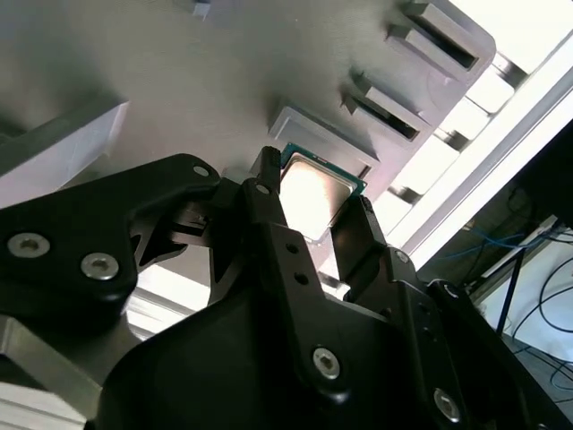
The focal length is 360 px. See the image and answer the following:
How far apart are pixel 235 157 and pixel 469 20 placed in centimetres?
12.7

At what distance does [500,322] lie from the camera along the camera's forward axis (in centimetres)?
101.3

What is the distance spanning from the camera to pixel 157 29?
0.160 meters

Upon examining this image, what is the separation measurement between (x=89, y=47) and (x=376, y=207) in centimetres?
17.2

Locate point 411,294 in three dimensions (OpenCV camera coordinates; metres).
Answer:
(0.035, 0.022, 0.097)

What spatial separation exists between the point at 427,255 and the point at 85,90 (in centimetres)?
22.1

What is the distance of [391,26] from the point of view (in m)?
0.158

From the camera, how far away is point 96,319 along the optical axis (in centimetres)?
6.3

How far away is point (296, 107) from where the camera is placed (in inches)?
6.94

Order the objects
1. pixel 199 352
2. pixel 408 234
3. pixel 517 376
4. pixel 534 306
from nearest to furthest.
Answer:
pixel 199 352
pixel 517 376
pixel 408 234
pixel 534 306

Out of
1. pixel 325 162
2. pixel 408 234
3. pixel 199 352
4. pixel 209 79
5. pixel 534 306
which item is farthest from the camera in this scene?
pixel 534 306

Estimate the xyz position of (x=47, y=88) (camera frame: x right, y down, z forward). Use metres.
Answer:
(-0.119, -0.062, 0.175)

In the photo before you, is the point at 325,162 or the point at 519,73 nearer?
the point at 325,162

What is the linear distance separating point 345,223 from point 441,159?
84 millimetres

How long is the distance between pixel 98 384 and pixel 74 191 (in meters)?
0.043

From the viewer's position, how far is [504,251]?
1.008 meters

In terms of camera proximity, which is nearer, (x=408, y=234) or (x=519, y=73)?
(x=519, y=73)

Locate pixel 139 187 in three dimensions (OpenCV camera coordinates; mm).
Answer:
(-37, -6, 90)

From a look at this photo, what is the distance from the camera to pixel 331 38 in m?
0.161

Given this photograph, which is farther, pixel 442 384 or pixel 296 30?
pixel 296 30

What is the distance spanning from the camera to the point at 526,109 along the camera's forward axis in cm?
18.4

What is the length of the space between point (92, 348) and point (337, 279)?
0.648 ft

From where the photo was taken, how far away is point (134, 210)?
0.272 feet
